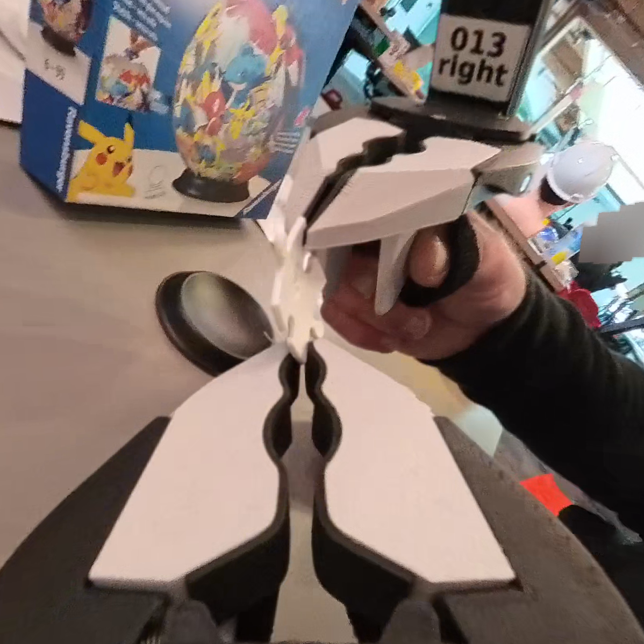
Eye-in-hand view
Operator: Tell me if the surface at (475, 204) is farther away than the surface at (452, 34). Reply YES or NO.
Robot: NO.
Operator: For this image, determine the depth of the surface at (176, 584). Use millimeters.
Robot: ~57 mm.
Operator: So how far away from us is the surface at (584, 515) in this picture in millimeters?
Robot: ~359 mm.
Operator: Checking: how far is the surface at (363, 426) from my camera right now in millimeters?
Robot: ~90 mm.
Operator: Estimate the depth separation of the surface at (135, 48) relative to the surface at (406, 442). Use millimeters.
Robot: ~149 mm.
